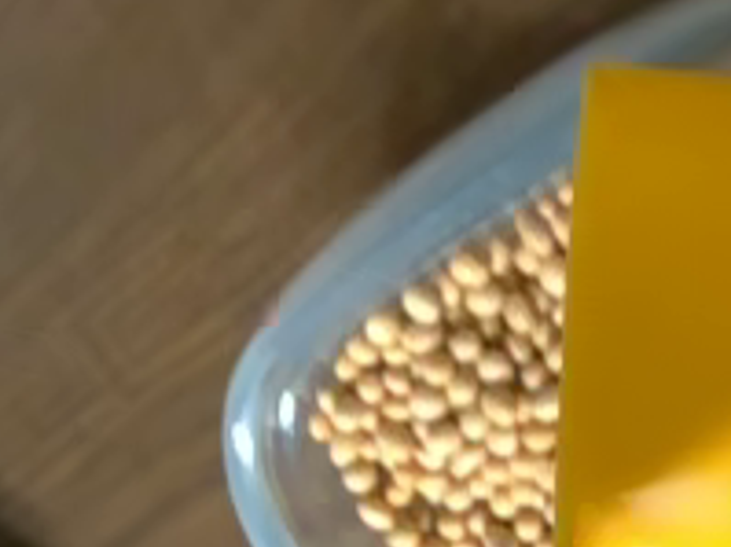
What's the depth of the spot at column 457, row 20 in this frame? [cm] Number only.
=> 24.9
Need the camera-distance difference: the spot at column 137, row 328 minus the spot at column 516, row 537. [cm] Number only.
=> 10.4
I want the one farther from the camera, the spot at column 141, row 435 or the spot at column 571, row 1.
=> spot at column 141, row 435
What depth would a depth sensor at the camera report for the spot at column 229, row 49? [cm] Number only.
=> 28.0
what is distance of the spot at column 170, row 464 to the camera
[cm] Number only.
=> 33.3
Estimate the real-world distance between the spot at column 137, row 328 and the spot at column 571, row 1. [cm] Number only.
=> 15.0
